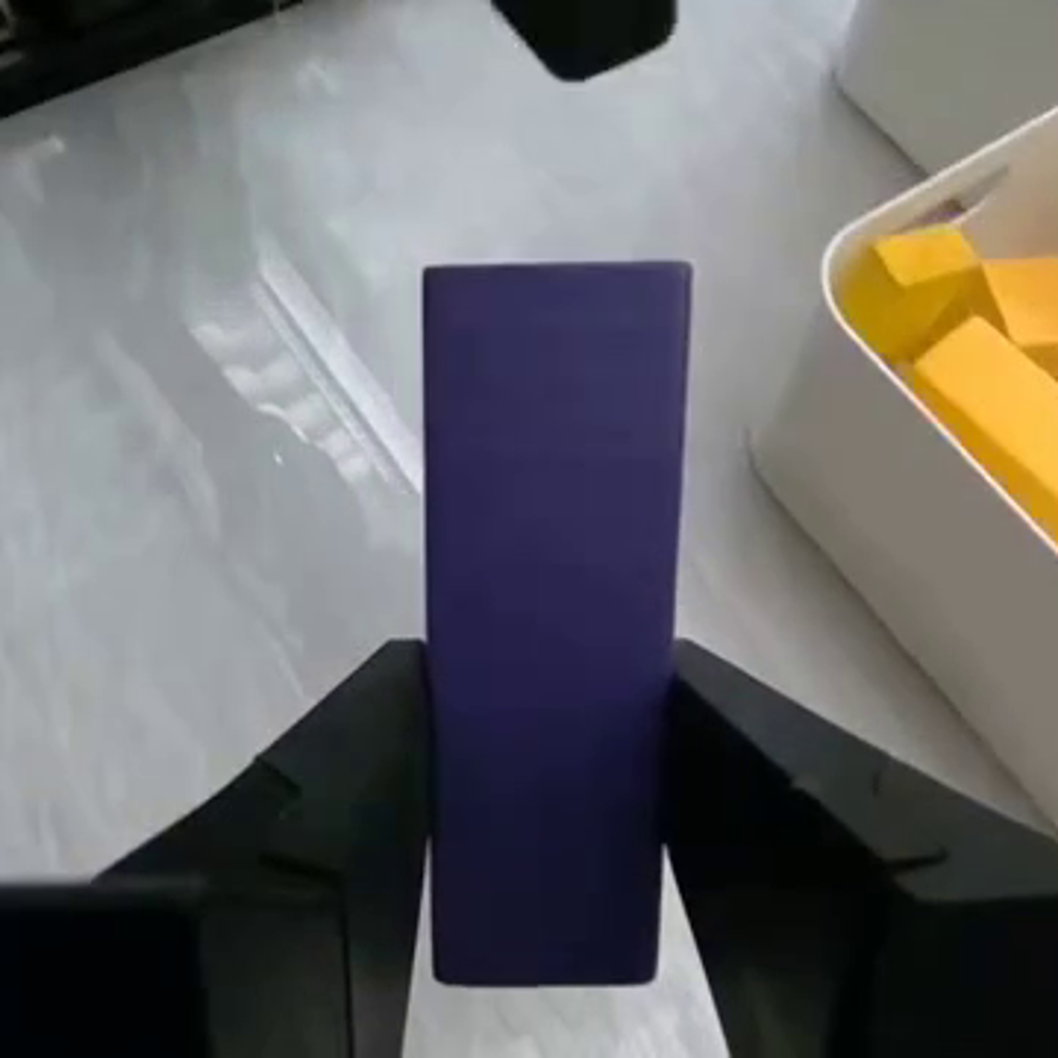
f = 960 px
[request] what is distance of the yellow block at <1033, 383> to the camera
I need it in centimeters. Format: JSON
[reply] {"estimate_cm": 26.5}
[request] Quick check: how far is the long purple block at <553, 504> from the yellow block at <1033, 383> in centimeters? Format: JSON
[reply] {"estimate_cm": 23.5}
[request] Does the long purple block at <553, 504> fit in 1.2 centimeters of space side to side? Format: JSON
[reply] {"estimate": false}
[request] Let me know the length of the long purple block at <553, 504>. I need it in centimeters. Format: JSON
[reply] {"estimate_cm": 7.2}
